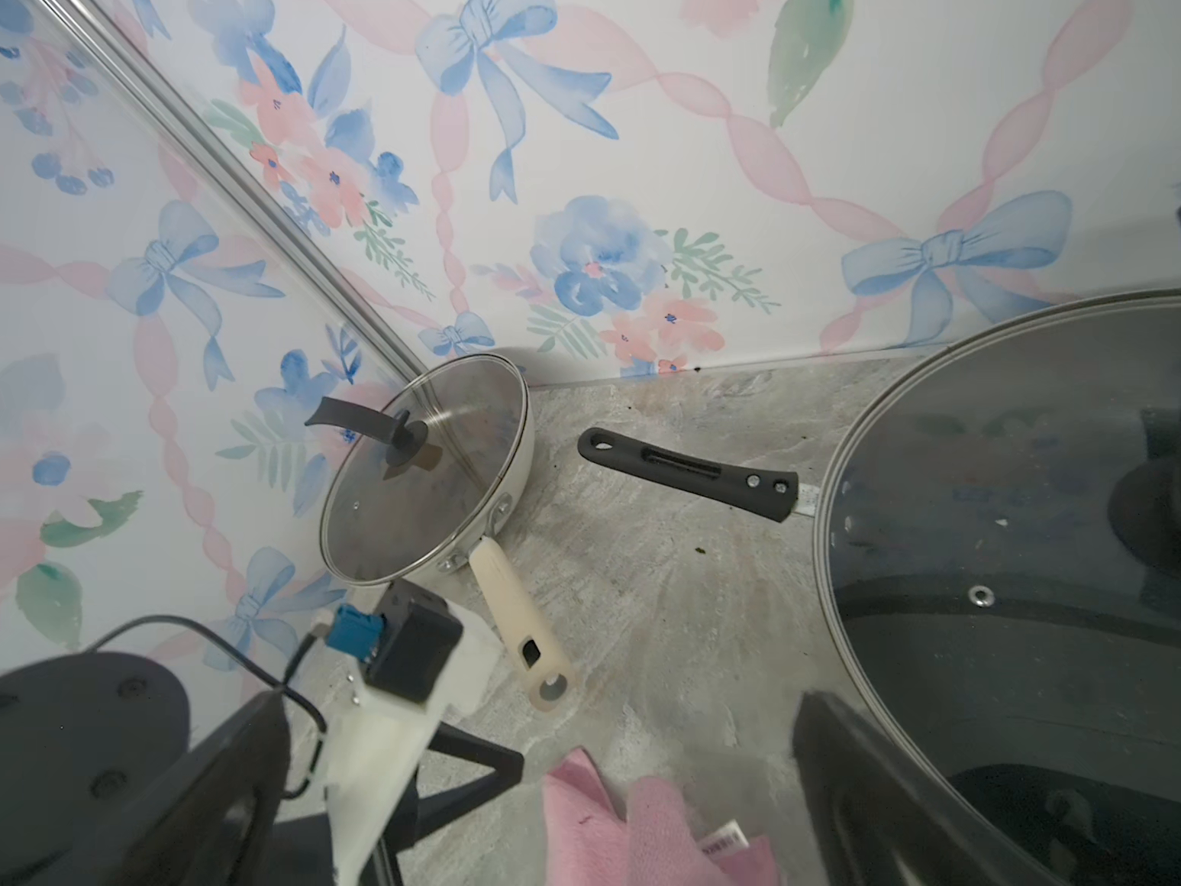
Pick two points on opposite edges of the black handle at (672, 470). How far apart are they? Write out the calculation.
True size ≈ 17.1 cm
Opposite edges: (577, 448), (796, 499)
Size in pixels = √((796 − 577)² + (499 − 448)²) = 225 px
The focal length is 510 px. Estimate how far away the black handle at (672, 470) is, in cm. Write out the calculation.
Distance from the camera = focal length × true size ÷ size in pixels = 510 × 17.1 ÷ 225 = 38.8 cm
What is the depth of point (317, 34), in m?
0.486
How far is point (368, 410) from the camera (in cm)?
60.9
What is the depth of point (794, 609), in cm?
39.2
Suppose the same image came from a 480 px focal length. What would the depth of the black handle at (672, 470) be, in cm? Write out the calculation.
Distance from the camera = focal length × true size ÷ size in pixels = 480 × 17.1 ÷ 225 = 36.5 cm
